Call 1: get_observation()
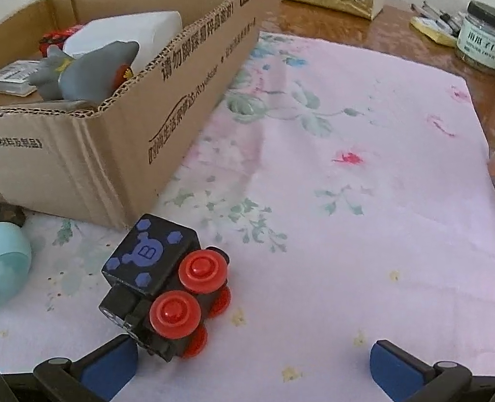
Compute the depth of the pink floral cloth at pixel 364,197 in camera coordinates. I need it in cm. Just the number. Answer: 20.1
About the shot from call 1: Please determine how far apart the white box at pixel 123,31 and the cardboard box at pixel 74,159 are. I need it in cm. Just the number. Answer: 15.4
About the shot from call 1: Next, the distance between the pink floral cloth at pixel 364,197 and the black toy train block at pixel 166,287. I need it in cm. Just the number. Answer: 12.4
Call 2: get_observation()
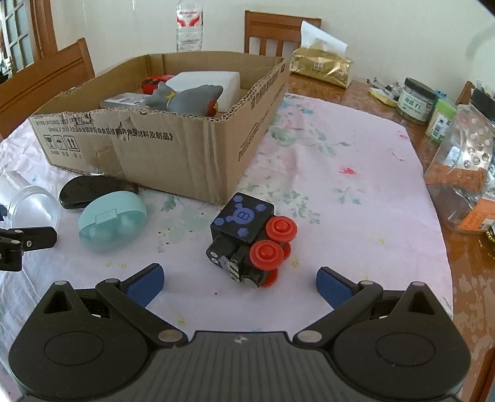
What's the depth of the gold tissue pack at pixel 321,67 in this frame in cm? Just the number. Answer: 42.4
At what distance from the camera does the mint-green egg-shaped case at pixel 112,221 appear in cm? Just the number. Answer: 14.8
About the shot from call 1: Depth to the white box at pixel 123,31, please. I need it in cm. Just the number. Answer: 24.4
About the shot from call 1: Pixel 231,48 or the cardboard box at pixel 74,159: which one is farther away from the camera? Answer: pixel 231,48
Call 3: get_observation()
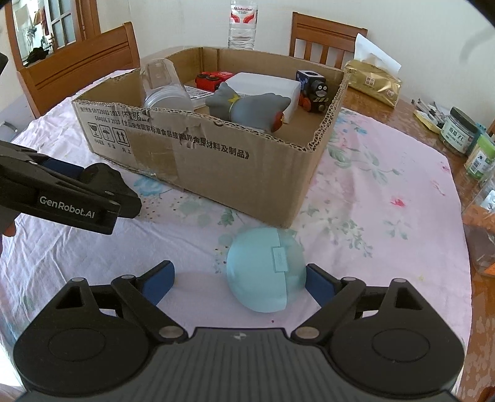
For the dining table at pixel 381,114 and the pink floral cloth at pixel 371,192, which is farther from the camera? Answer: dining table
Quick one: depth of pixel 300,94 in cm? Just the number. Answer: 27.4
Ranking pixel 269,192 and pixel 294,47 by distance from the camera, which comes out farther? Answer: pixel 294,47
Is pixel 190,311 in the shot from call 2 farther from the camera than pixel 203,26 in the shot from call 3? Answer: No
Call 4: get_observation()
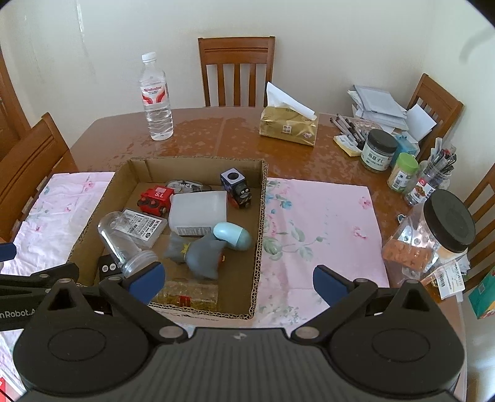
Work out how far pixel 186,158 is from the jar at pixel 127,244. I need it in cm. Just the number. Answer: 17.5
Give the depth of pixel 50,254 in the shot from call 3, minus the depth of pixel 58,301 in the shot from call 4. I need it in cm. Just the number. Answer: 9.1
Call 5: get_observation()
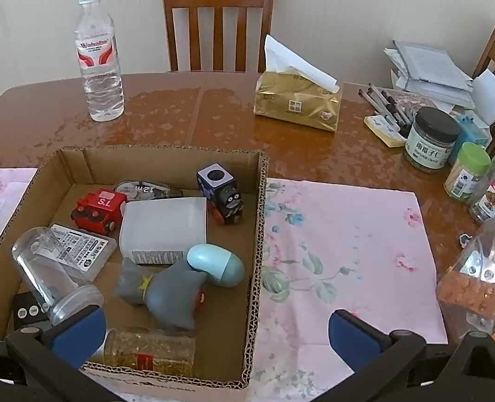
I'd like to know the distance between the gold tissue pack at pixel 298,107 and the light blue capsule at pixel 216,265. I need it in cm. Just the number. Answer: 32.5
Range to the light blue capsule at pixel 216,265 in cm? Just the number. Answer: 27.3
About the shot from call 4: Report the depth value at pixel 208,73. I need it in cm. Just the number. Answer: 106.7
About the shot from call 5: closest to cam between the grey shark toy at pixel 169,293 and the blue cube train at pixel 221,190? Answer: grey shark toy
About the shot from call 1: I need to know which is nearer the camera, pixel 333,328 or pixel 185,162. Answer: pixel 333,328
